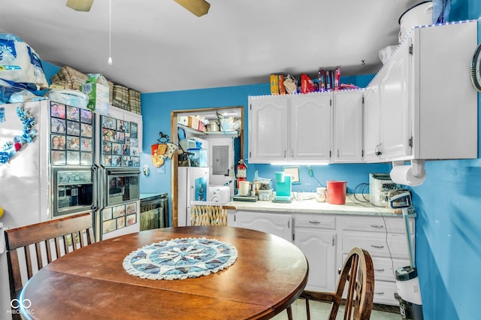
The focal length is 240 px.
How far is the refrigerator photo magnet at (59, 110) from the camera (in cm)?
202.3
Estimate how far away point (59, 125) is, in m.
2.021
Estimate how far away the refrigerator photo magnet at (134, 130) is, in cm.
291.3
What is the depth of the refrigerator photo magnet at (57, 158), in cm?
200.8
